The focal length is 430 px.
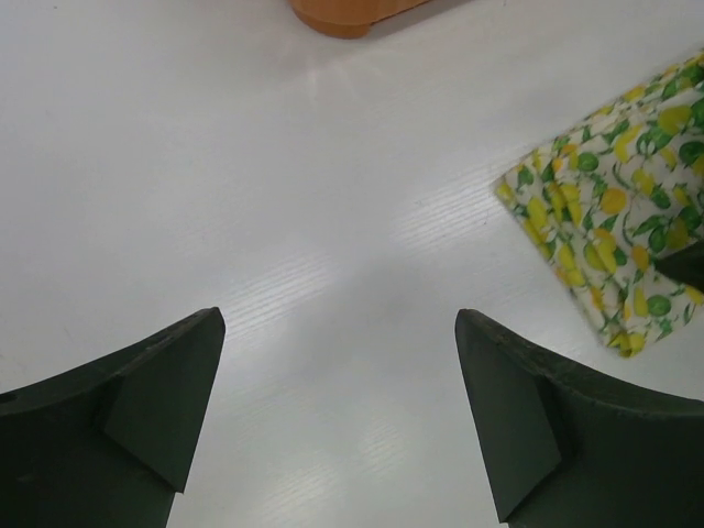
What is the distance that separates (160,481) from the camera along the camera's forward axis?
0.336 ft

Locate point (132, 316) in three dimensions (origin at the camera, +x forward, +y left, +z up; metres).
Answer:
(0.333, 0.173, -0.036)

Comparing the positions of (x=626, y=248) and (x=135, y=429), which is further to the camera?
(x=626, y=248)

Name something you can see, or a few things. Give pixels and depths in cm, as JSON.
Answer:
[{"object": "table", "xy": [275, 165], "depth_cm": 34.6}, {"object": "worktop", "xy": [220, 165], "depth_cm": 34.4}]

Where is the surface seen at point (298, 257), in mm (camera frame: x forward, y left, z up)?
(342, 45, 10)

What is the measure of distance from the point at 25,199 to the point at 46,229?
0.095ft

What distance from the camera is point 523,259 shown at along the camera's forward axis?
13.76 inches

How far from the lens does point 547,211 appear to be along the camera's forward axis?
347 mm

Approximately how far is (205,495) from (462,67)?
400mm

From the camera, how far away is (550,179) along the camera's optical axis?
0.348 metres

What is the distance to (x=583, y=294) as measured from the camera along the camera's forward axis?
1.127 ft

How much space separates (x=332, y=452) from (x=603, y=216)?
11.20 inches

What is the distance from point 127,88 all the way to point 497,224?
320 mm

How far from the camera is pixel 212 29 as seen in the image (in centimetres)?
35.0

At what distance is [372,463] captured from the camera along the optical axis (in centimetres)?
33.5

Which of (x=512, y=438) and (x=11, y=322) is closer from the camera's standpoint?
(x=512, y=438)

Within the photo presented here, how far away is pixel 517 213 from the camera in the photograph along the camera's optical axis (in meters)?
0.351
